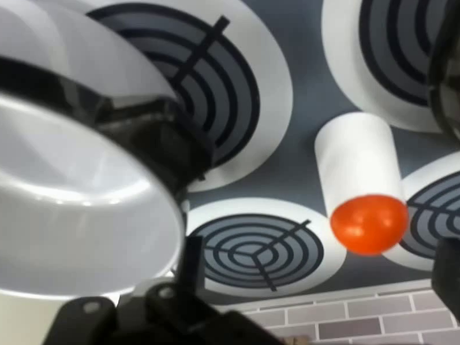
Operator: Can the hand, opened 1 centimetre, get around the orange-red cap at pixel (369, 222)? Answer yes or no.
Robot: No.
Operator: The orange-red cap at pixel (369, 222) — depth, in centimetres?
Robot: Roughly 15.9 centimetres from the viewpoint.
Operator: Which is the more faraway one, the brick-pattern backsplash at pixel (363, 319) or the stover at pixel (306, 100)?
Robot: The brick-pattern backsplash, by depth.
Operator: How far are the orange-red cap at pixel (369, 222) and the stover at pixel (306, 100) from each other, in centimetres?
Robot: Approximately 5.9 centimetres.
